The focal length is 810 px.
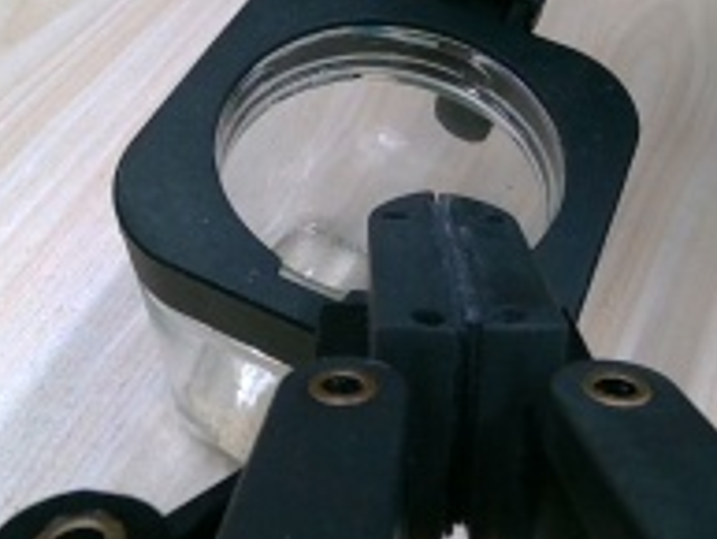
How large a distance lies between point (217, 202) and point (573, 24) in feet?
0.638

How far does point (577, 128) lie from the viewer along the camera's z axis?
129 millimetres

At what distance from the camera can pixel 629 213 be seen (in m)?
0.233

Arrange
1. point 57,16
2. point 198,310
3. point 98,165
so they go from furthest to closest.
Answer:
point 57,16 > point 98,165 > point 198,310

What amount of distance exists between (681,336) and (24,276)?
17.2cm

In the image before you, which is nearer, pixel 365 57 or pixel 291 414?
pixel 291 414

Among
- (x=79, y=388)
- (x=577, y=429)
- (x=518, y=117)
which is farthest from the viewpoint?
(x=79, y=388)

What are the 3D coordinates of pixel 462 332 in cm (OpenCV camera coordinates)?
(1.1, 0.6, 8.1)

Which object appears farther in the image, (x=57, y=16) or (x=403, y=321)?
(x=57, y=16)

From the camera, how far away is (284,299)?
3.95 inches

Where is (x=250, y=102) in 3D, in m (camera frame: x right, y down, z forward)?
(-0.017, -0.027, 0.132)

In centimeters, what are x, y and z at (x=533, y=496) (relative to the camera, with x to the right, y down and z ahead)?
(1.8, 2.3, 8.2)

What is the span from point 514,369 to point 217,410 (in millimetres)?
100

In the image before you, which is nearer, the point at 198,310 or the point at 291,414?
the point at 291,414

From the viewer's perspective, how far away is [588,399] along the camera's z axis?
0.071 meters

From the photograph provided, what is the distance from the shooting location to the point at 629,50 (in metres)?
0.270

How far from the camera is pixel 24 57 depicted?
0.247 meters

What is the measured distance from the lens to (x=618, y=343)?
0.210 meters

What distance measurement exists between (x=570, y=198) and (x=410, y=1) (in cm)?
5.6

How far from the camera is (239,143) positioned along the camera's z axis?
13.2 centimetres

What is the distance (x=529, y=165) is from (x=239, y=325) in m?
0.063

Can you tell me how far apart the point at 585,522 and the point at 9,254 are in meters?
0.182

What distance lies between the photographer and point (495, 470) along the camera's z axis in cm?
8.2
